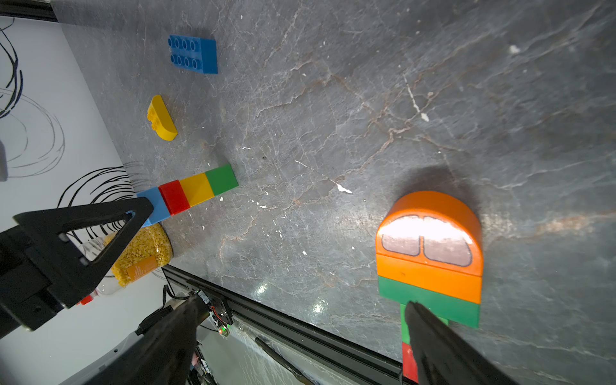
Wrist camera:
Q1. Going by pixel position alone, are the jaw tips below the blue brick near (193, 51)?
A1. yes

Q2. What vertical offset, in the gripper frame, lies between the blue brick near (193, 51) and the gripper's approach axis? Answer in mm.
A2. 111 mm up

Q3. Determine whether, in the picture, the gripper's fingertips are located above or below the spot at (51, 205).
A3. below

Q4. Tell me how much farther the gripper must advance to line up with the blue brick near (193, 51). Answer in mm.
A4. 208 mm

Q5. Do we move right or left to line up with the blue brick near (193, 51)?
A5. left

